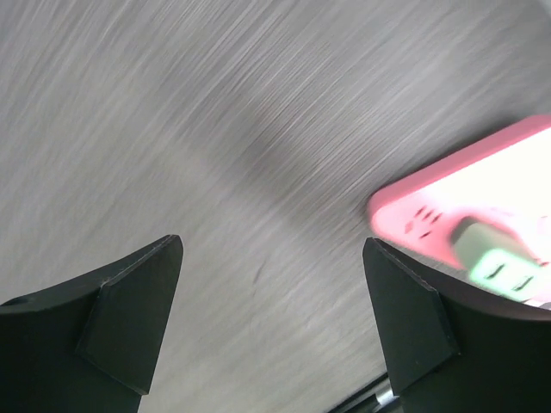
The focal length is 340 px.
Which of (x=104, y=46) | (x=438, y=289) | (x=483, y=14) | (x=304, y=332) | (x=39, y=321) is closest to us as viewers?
(x=39, y=321)

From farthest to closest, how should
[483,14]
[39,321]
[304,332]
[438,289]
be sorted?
[304,332] > [483,14] > [438,289] > [39,321]

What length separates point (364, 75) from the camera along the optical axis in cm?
25.2

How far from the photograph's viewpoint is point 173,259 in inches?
5.57

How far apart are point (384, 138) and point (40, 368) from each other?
250mm

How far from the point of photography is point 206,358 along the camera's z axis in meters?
0.327

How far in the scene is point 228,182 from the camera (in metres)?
0.283

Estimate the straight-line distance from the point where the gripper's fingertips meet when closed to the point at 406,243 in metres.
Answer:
0.140

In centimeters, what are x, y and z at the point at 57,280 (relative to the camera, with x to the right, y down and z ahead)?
(-21.3, 7.3, 32.4)

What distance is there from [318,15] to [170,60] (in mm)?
119

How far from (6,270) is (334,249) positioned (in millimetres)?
318

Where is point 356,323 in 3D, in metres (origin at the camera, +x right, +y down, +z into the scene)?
(0.072, 0.105, 0.301)

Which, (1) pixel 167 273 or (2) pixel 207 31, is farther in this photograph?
(2) pixel 207 31

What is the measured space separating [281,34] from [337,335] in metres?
0.258

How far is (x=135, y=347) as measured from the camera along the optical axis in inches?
4.10

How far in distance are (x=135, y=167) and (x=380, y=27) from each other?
22.3 cm

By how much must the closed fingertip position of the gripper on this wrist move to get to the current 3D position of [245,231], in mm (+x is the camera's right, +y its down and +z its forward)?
(-24, 4, 142)

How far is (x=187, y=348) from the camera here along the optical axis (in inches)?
12.87

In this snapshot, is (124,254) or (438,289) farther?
(124,254)

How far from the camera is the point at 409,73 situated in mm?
249

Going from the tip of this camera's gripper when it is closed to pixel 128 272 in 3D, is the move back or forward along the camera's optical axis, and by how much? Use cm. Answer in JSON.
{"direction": "back", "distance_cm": 5.0}

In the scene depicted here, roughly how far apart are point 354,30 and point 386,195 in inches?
4.88

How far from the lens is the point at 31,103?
28.5 cm

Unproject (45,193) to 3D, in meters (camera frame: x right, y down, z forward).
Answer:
(-0.211, -0.012, 0.303)

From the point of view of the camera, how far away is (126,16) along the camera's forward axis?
0.260 m

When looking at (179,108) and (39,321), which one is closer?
(39,321)

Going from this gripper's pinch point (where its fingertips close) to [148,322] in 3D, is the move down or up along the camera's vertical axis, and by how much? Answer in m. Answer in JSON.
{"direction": "down", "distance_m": 0.022}
